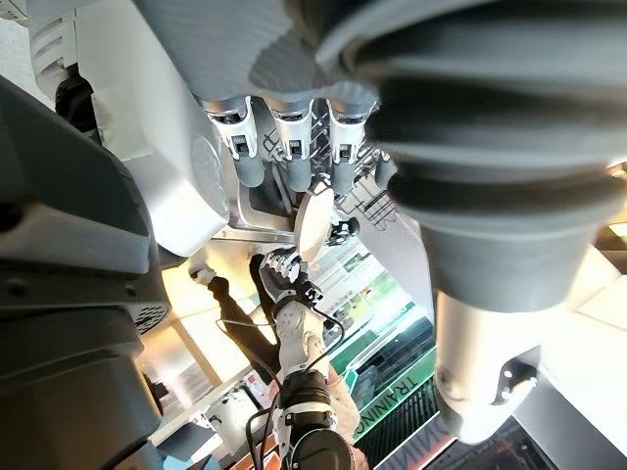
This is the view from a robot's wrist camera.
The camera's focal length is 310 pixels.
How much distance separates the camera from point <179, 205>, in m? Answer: That's 0.193m.
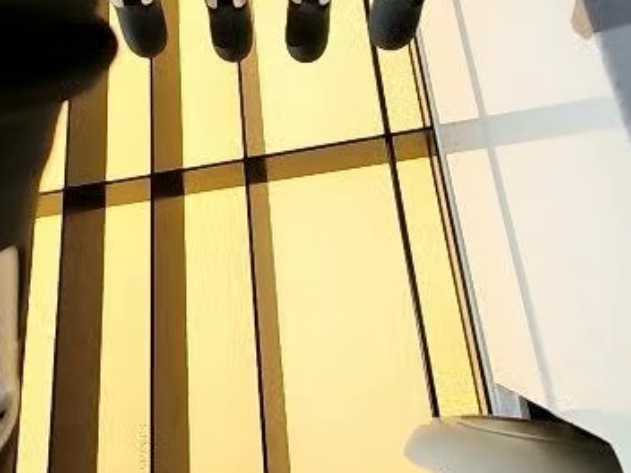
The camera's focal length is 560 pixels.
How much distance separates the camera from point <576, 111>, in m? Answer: That's 0.220m.
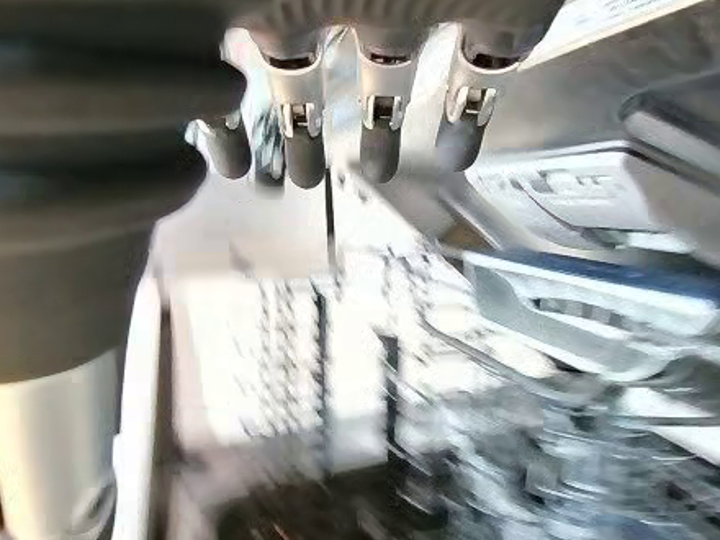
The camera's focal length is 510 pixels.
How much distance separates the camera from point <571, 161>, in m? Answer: That's 0.311m.
